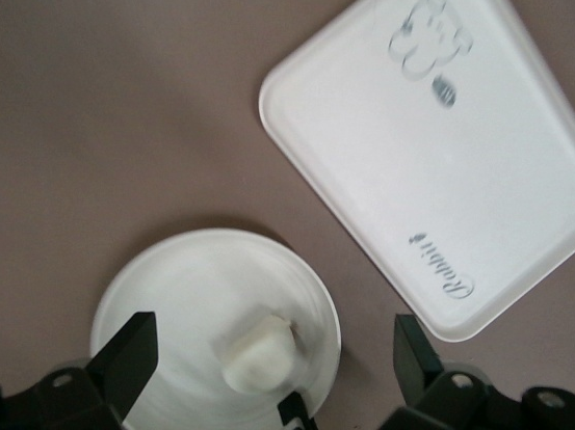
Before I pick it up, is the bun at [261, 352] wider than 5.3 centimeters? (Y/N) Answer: Y
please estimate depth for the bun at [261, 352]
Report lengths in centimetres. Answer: 34.8 centimeters or so.
